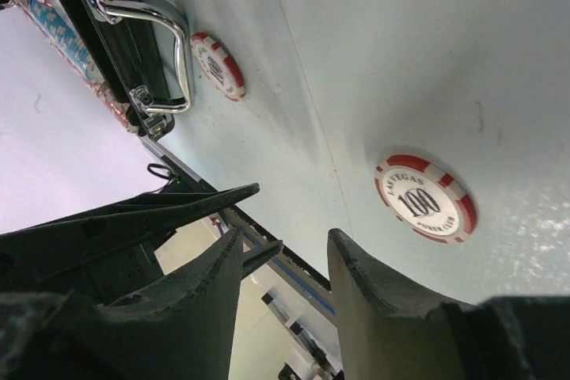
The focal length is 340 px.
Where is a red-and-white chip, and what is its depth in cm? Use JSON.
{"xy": [423, 194], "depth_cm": 11.9}
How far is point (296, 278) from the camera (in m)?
0.430
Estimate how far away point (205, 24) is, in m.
0.165
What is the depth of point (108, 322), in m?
0.043
